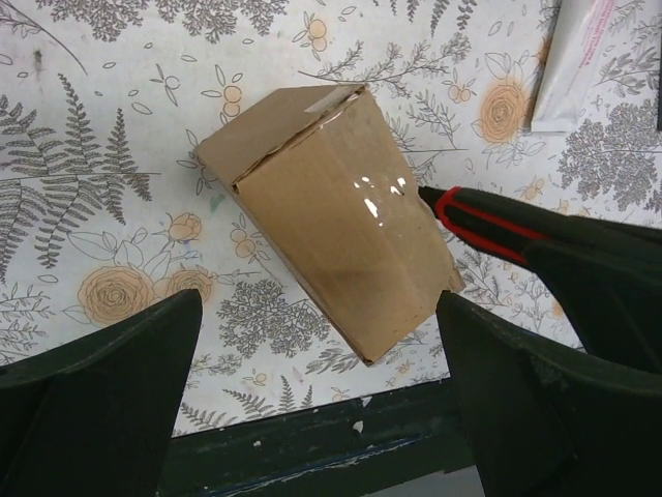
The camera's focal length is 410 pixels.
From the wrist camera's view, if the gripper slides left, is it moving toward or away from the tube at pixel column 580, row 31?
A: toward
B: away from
B
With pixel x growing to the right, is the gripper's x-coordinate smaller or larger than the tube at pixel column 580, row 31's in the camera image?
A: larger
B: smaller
B
